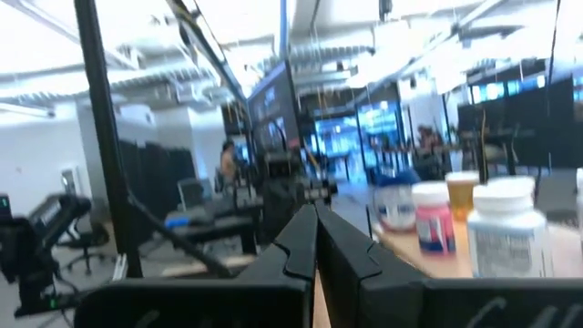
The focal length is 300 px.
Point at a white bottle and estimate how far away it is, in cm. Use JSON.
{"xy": [508, 236], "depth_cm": 24.8}
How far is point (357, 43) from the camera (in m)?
3.424
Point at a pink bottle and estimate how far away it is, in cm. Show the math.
Position in the image: (434, 222)
Edge pixels: (415, 221), (451, 216)
Span in the image = sqrt((451 - 415)**2 + (221 - 216)**2) = 36 px
True span ~ 4.4 cm
Depth = focal length * true span / span in the image = 300 * 4.4 / 36 = 36.7 cm
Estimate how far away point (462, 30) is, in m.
2.717
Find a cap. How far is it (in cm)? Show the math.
Position in the image: (430, 192)
Edge pixels: (412, 193), (447, 193)
Span in the image = 447 - 412 = 35 px
True span ~ 4.3 cm
Depth = focal length * true span / span in the image = 300 * 4.3 / 35 = 36.9 cm
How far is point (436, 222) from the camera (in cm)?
35.6
